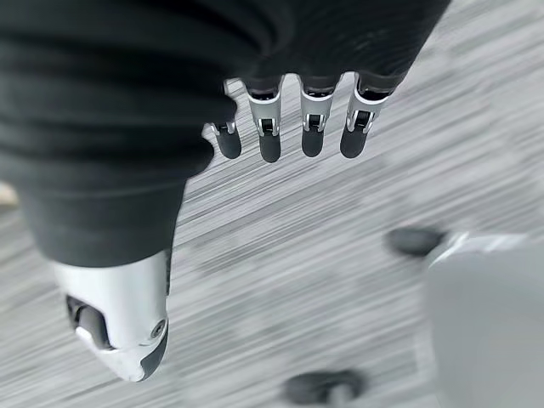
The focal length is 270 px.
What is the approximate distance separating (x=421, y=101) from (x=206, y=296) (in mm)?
658

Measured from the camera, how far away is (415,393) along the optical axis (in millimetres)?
559

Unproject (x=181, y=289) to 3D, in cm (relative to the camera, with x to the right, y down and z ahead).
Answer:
(-19.5, 18.2, 67.3)

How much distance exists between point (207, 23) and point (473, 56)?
2.524ft

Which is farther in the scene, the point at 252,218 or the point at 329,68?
the point at 252,218

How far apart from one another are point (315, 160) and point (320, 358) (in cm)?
44.6

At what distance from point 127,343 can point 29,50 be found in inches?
2.48

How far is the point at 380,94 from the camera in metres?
0.127

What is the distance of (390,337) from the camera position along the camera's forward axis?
57.2 cm

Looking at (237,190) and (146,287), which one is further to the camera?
(237,190)

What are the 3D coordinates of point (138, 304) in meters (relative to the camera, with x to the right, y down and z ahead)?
(-0.028, 0.021, 0.063)

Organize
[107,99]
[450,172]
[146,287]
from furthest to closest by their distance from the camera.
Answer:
[450,172] > [146,287] > [107,99]

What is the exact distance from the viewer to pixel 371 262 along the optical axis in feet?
1.923

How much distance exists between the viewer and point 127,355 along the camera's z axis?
0.070 metres

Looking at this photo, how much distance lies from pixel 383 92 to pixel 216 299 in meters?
0.611

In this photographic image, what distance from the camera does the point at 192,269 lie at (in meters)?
0.670

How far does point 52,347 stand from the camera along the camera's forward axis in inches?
29.48

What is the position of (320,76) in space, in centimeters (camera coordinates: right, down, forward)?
(1.7, -3.9, 7.5)

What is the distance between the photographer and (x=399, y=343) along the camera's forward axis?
22.36 inches

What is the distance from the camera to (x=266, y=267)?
24.87 inches

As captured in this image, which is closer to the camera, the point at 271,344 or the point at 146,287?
the point at 146,287

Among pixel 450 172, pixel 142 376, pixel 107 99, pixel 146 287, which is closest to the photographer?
pixel 107 99

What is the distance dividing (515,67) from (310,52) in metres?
0.774
